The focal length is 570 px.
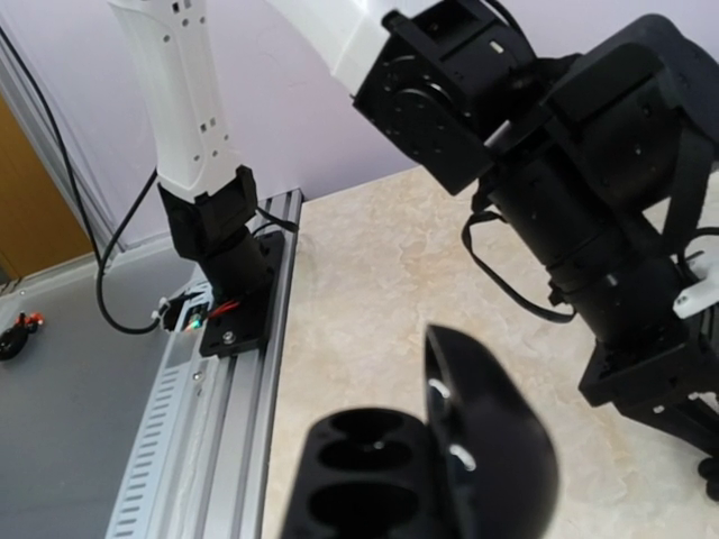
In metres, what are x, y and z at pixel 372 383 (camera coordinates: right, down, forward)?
(0.014, 0.088, 0.439)

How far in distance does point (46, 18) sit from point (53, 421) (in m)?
0.490

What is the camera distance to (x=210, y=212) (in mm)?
514

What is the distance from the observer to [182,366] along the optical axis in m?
0.537

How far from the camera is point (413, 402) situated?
408mm

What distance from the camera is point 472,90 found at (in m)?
0.247

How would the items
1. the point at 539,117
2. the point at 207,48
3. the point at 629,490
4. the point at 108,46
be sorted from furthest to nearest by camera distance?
1. the point at 108,46
2. the point at 207,48
3. the point at 629,490
4. the point at 539,117

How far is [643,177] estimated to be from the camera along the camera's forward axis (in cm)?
21.8

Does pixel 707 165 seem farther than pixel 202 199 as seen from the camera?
No

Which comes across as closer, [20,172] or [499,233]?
[499,233]

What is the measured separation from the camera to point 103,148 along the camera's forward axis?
2.441 feet

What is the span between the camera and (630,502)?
0.954 ft

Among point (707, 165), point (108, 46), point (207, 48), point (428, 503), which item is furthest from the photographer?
point (108, 46)

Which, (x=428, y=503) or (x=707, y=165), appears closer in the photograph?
(x=428, y=503)

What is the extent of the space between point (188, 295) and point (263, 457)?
287 mm

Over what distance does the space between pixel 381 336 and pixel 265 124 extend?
1.276 feet

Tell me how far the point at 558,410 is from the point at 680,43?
9.47 inches

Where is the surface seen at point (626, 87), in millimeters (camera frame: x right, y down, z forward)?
(106, -71, 205)

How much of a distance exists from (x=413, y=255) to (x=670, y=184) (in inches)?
13.92

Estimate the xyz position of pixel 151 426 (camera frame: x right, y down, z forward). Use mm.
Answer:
(-179, 138, 481)

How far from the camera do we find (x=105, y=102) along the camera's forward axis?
706 mm

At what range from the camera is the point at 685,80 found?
199mm

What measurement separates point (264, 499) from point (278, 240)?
1.144 ft
